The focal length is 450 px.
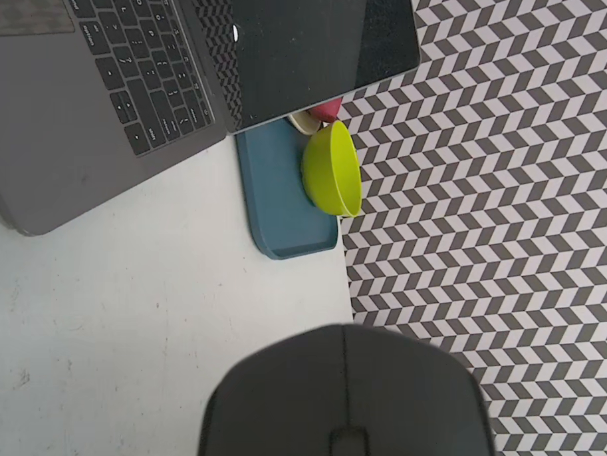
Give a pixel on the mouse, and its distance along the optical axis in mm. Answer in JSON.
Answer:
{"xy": [346, 447], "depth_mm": 81}

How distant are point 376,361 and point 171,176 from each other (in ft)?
0.965

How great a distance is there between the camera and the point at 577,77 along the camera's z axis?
0.637 metres

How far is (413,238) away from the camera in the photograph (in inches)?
29.31

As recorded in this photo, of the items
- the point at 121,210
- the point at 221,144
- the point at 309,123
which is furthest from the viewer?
the point at 309,123

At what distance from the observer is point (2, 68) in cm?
22.1

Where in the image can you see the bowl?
[331, 167]

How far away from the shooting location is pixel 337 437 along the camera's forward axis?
0.268 feet

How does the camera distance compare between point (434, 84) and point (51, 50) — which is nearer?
point (51, 50)

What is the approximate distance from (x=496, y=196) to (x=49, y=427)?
64.5cm

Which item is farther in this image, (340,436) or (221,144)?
(221,144)

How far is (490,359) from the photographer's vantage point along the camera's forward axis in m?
0.718

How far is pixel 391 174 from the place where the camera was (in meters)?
0.745

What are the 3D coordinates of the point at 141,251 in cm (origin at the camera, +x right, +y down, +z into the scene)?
(-11.5, 1.6, 31.4)

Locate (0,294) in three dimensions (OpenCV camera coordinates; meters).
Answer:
(-0.149, 0.031, 0.217)

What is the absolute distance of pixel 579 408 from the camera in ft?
2.203

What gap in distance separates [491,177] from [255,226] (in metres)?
0.418

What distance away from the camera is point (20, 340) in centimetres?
22.4

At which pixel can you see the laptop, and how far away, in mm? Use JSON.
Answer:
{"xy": [35, 128], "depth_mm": 234}

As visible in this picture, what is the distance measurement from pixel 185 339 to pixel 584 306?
23.33 inches
